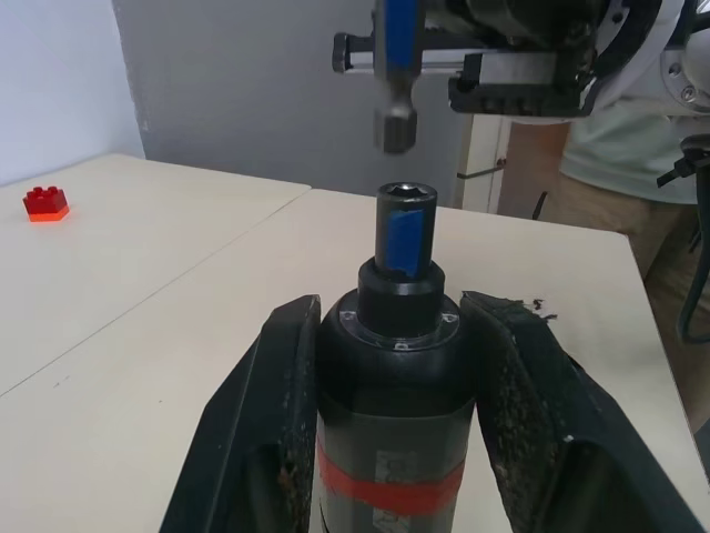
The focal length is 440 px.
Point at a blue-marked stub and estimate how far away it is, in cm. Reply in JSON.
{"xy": [405, 224], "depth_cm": 7.4}
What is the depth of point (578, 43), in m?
0.132
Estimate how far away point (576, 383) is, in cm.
6.3
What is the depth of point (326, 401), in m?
0.086
